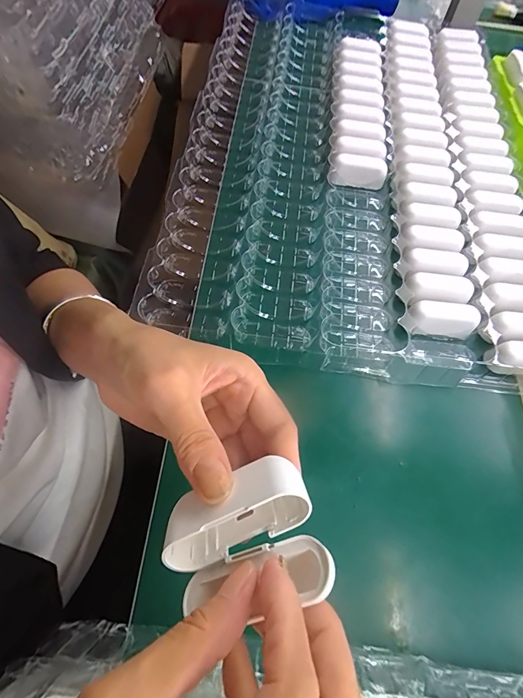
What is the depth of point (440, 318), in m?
0.31
